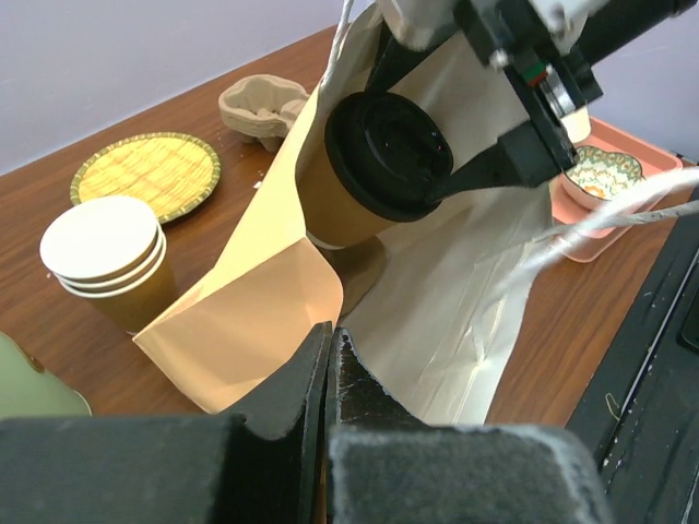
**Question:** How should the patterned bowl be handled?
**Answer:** Lift it gently and keep it level, since it may break if dropped.

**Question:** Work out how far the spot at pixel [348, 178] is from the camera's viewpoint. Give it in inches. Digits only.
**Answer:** 10

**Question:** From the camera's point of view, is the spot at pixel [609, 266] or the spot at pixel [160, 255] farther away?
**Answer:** spot at pixel [609, 266]

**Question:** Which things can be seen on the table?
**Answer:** Paper bag, cups, woven mat, cup carrier, tray, patterned bowl

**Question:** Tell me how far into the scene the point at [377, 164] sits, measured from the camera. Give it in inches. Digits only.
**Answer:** 9

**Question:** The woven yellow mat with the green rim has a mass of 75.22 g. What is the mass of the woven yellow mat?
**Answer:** 75.22 g

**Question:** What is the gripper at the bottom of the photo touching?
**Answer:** The edge of the paper bag

